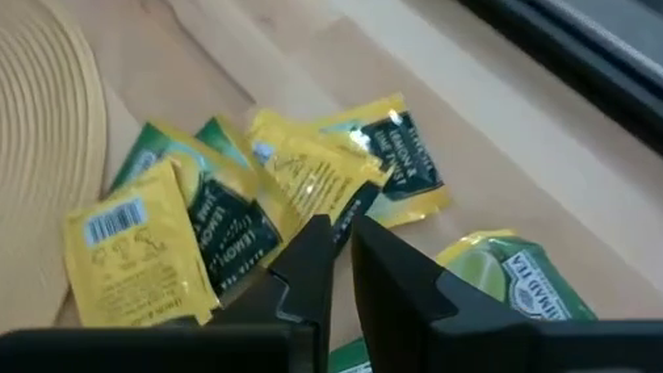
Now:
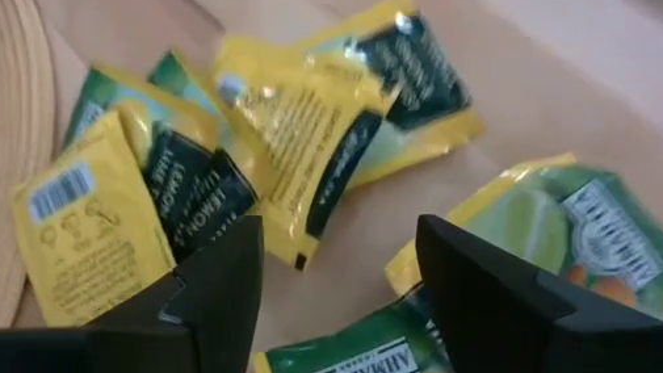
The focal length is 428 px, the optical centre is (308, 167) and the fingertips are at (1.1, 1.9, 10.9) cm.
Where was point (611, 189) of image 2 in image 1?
[534, 256]
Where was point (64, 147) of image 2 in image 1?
[119, 184]
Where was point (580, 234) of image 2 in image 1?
[514, 287]
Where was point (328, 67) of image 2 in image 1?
[340, 146]
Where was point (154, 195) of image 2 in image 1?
[196, 230]
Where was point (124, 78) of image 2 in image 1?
[174, 133]
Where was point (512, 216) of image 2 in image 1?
[468, 269]
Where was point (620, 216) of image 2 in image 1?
[540, 276]
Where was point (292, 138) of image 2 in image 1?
[310, 196]
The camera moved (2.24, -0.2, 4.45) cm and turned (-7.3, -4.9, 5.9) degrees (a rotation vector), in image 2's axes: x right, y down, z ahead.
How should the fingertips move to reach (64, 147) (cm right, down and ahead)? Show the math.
Same point in image 1: (119, 184)
Lens distortion: small
Corrected for the turn = (119, 184) rotated by (7.3, 4.9, -5.9) degrees = (161, 147)
Disparity in x = 161 - 64 = 97 px
Pixels from centre = 161 - 308 = -147 px
Depth = (focal length × move right - pixels from centre × move ahead) / disparity = (428 × 2.24 - (-147) × 4.45) / 97 = (958.72 - (-654.15)) / 97 = 1612.87 / 97 = 16.6 cm
Right of the camera = (x - centre x) × depth / focal length = (64 - 308) × 16.6 / 428 = -9.5 cm
Down from the camera = (y - centre y) × depth / focal length = (147 - 167) × 16.6 / 428 = -0.8 cm
From the fingertips = (right, down, depth) - fingertips = (-9.5, -0.8, 16.6) - (1.1, 1.9, 10.9) = (-10.6, -2.7, 5.7) cm
Is that point where the fingertips would close? no
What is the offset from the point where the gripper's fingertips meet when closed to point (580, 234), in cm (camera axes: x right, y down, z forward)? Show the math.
Same point in image 1: (514, 287)
Lens distortion: small, but the parallax is too slight for a reliable depth
Depth ≈ 12.0 cm
Right of the camera = (x - centre x) × depth / focal length = (580 - 308) × 12.0 / 428 = 7.6 cm
Down from the camera = (y - centre y) × depth / focal length = (234 - 167) × 12.0 / 428 = 1.9 cm
From the fingertips = (right, down, depth) - fingertips = (7.6, 1.9, 12.0) - (1.1, 1.9, 10.9) = (6.5, 0.0, 1.1) cm
Is that point where the fingertips would close? no
